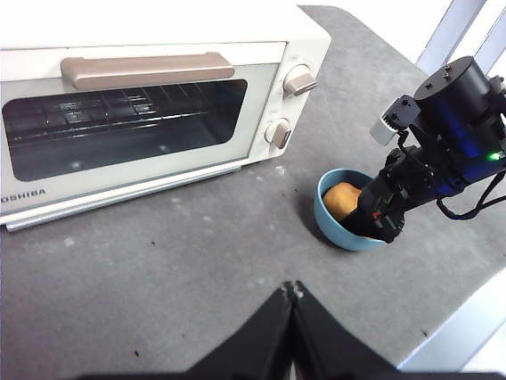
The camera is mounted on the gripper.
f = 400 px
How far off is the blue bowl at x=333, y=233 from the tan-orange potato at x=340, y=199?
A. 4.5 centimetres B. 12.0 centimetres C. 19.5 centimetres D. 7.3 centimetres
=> A. 4.5 centimetres
